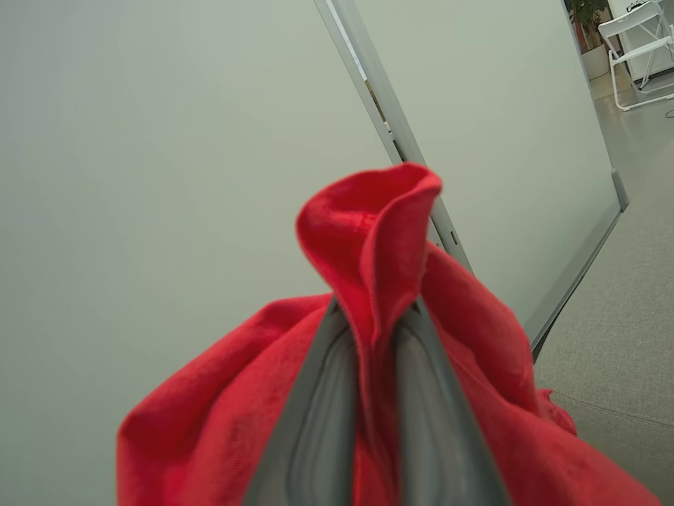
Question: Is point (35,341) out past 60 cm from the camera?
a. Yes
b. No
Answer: b

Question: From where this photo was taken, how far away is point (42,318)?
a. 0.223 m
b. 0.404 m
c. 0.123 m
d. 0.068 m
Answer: b

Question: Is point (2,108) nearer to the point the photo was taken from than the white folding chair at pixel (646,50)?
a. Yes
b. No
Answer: a

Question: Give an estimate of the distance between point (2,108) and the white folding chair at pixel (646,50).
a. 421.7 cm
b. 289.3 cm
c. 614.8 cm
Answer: a

